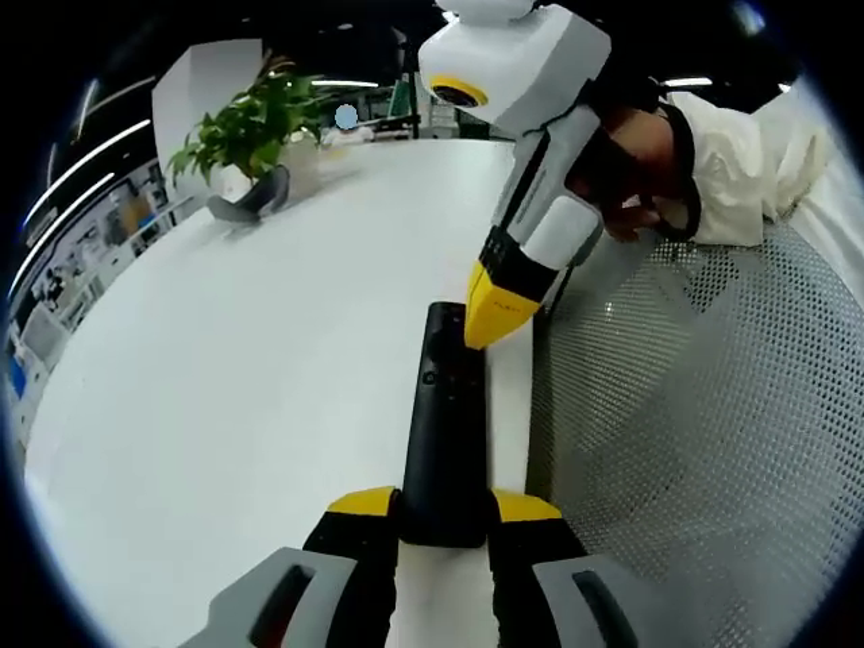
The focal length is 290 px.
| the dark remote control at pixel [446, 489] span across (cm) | 3.6 |
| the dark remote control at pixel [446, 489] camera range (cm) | 10.9 |
